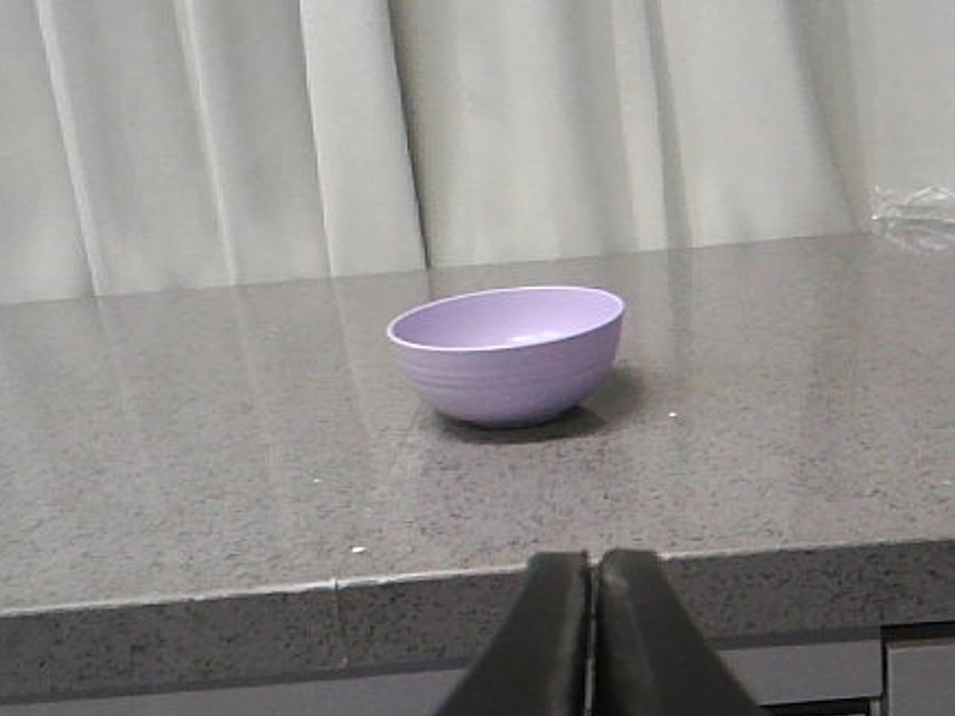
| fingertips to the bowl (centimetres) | 43.0 |
